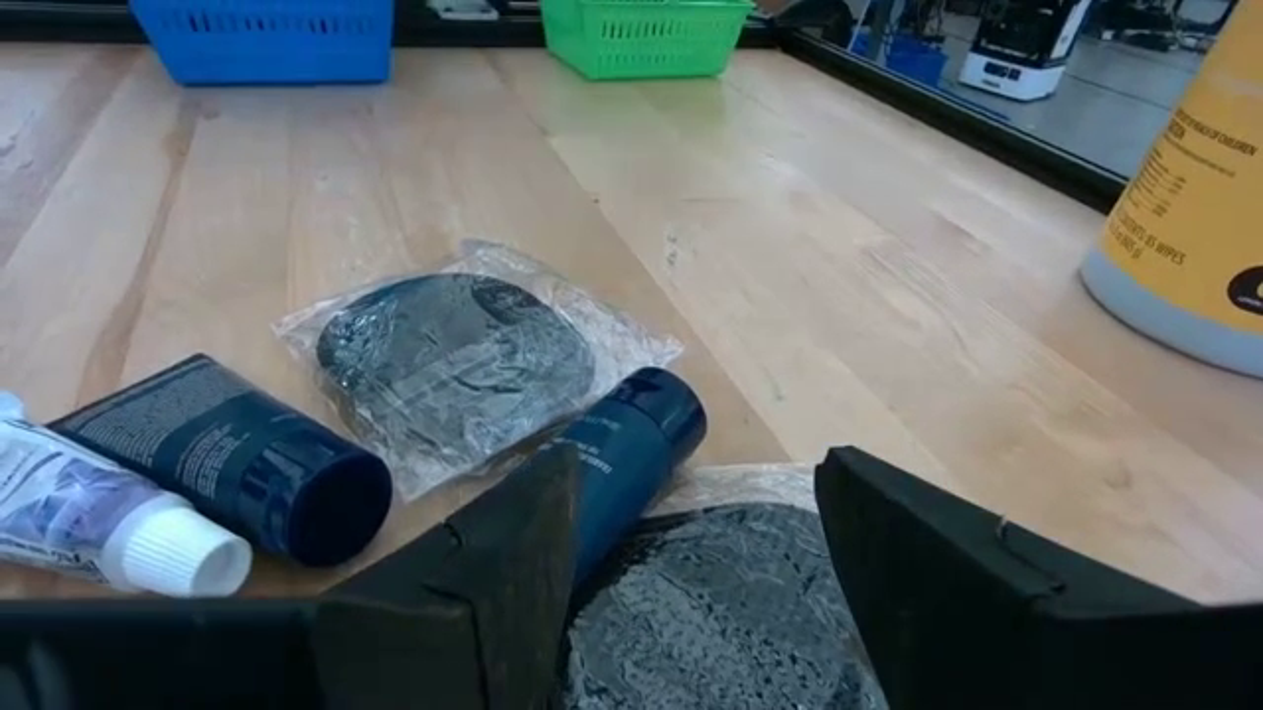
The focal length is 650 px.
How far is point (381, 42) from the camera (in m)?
0.406
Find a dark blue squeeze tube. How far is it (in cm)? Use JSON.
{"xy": [273, 476], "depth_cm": 14.1}
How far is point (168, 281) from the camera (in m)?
0.235
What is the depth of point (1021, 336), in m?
0.266
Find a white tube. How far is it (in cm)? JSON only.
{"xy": [93, 525], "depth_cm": 13.2}
